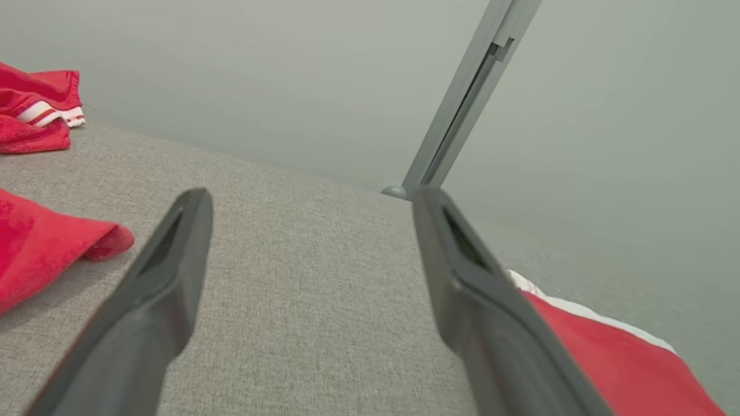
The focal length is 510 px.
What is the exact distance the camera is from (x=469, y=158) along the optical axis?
0.79 meters

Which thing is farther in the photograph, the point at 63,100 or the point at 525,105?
the point at 525,105

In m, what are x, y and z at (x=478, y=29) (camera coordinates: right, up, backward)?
(0.145, 0.237, -0.674)

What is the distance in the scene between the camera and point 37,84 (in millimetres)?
358

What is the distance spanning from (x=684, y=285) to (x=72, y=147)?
0.59m

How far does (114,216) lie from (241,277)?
0.279 feet

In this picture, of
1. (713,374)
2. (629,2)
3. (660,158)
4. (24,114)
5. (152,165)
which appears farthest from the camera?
(660,158)

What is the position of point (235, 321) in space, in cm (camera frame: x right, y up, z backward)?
(-6.8, -5.7, -26.5)

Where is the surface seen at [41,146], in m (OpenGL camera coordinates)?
(-0.221, 0.039, -0.324)

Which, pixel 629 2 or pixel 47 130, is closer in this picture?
pixel 47 130

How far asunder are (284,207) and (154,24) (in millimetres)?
384

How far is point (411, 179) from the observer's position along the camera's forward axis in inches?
31.15

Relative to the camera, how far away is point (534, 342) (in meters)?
0.07

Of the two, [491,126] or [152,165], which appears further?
[491,126]

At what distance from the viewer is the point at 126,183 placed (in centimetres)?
33.1

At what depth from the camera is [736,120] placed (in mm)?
812

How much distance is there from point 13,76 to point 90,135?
0.07 meters

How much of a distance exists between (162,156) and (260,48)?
1.011 feet

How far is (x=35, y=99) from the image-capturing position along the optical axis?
1.060ft

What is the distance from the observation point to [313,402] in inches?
9.67

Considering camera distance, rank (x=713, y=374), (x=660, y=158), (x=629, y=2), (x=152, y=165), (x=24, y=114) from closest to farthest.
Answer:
(x=24, y=114) → (x=152, y=165) → (x=713, y=374) → (x=629, y=2) → (x=660, y=158)

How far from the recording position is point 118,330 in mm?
72

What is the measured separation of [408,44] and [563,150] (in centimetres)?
30.5
